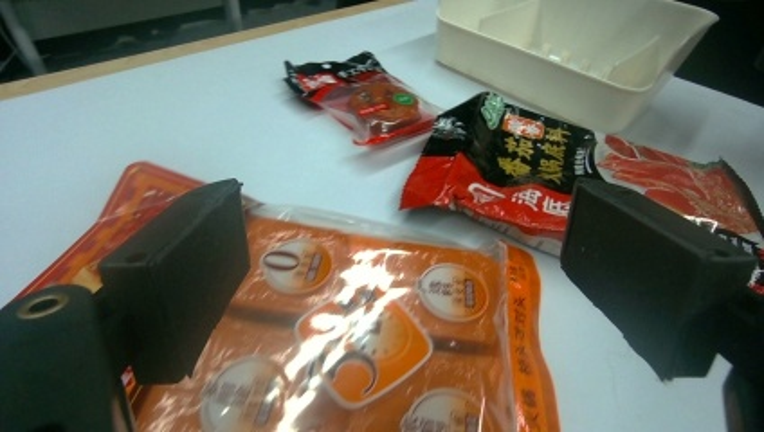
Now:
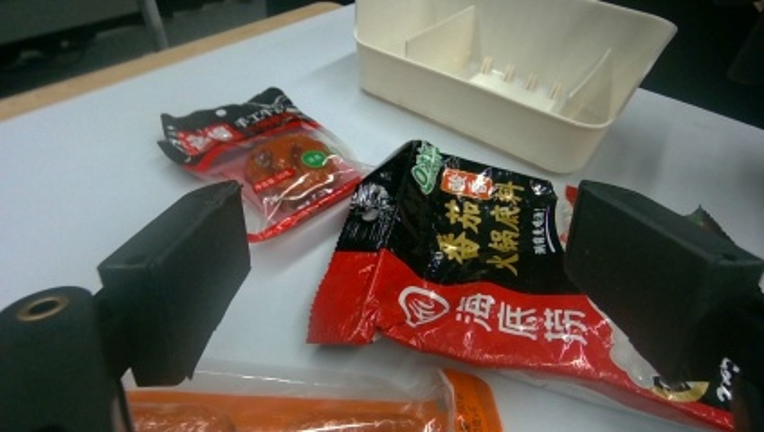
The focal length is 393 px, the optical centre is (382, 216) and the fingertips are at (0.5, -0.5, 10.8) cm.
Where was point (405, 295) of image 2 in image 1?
[473, 187]
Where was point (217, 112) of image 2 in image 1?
[323, 65]
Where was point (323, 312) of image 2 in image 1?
[414, 187]
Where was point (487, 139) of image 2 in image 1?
[541, 104]
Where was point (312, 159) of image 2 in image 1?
[402, 99]
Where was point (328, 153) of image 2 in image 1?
[414, 96]
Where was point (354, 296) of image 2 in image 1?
[437, 179]
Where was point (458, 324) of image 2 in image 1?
[513, 204]
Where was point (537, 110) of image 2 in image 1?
[586, 75]
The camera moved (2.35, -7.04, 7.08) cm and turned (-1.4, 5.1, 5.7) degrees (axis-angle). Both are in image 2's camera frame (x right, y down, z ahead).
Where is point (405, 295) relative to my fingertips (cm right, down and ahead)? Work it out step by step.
Match in image 1: (473, 187)
Lens distortion: small
With the camera's turn undone = (473, 187) rotated by (1.4, -5.1, -5.7) degrees = (433, 171)
Shift in y = 171 - 295 = -124 px
Pixels from centre = 171 - 216 = -45 px
Depth = (focal length × move down - pixels from centre × move ahead) / shift = (393 × (-7.04) - (-45) × 7.08) / (-124) = (-2766.72 - (-318.6)) / (-124) = -2448.12 / (-124) = 19.7 cm
Right of the camera = (x - centre x) × depth / focal length = (405 - 382) × 19.7 / 393 = 1.2 cm
Down from the camera = (y - centre y) × depth / focal length = (295 - 216) × 19.7 / 393 = 4.0 cm
Offset = (right, down, depth) - fingertips = (1.2, 4.0, 19.7) - (0.5, -0.5, 10.8) = (0.7, 4.5, 8.9) cm
Between the fingers? no
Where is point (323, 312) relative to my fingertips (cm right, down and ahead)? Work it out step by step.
Match in image 1: (414, 187)
Lens distortion: small
With the camera's turn undone = (414, 187) rotated by (1.4, -5.1, -5.7) degrees = (376, 176)
Shift in y = 176 - 312 = -136 px
Pixels from centre = 176 - 216 = -40 px
Depth = (focal length × move down - pixels from centre × move ahead) / shift = (393 × (-7.04) - (-40) × 7.08) / (-136) = (-2766.72 - (-283.2)) / (-136) = -2483.52 / (-136) = 18.3 cm
Right of the camera = (x - centre x) × depth / focal length = (323 - 382) × 18.3 / 393 = -2.7 cm
Down from the camera = (y - centre y) × depth / focal length = (312 - 216) × 18.3 / 393 = 4.5 cm
Offset = (right, down, depth) - fingertips = (-2.7, 4.5, 18.3) - (0.5, -0.5, 10.8) = (-3.2, 5.0, 7.5) cm
Between the fingers? no
